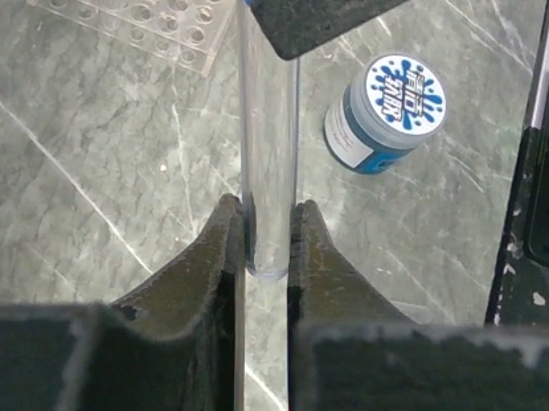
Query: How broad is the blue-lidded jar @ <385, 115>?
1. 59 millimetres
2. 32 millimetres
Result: 1
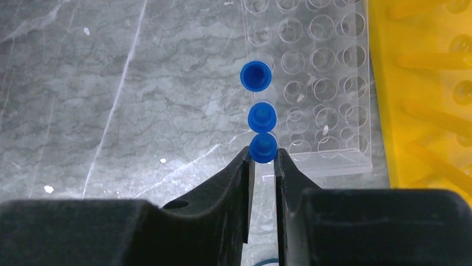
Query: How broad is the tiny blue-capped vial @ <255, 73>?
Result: 13 millimetres
